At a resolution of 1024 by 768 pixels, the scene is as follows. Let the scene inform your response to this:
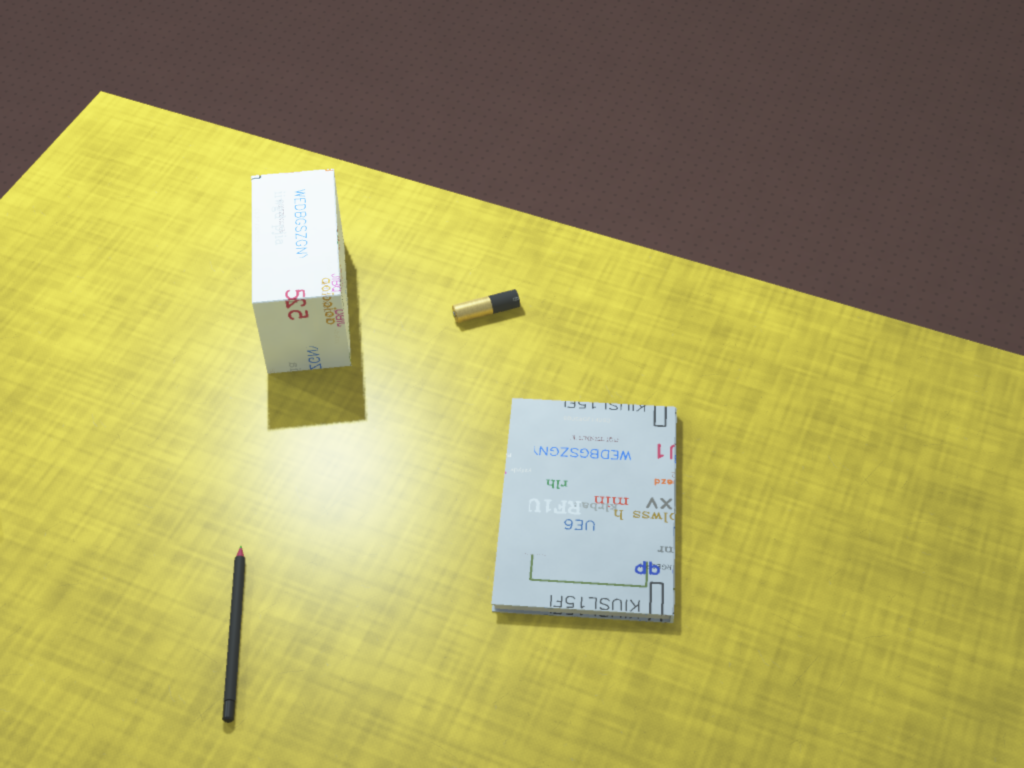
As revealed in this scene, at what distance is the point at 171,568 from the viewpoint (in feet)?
3.218

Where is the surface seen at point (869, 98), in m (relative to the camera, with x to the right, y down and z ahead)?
(0.584, -0.466, 2.419)

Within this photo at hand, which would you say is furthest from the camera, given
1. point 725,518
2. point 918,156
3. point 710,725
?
point 918,156

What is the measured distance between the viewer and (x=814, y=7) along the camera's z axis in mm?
2576

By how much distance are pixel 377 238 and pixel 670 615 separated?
408 mm

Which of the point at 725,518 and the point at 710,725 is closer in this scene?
the point at 710,725

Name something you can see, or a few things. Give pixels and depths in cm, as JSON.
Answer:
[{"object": "battery", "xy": [486, 306], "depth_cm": 111.0}, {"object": "book", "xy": [588, 511], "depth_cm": 99.4}]

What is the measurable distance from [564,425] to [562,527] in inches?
3.39

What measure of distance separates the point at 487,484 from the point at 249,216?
331 mm

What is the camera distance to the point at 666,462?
3.342ft

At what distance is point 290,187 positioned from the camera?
1.102 m

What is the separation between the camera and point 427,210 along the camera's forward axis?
119.5 cm

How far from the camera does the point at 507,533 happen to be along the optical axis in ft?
3.226

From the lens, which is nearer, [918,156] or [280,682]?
[280,682]

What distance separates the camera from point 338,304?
3.407ft

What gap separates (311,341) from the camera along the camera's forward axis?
3.494ft

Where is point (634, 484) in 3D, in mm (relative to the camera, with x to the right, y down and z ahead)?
(83, 68, 1007)

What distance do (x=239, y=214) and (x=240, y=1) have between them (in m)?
1.535
